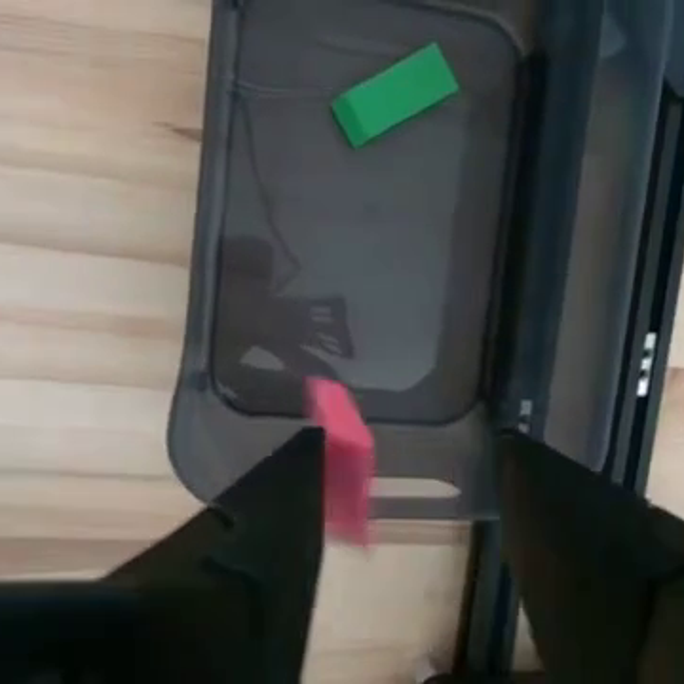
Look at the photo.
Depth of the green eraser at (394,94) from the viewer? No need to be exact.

24 cm

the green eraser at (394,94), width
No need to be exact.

2 cm

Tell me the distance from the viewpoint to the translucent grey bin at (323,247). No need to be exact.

25 cm

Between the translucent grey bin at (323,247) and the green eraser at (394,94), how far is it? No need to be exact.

7 cm

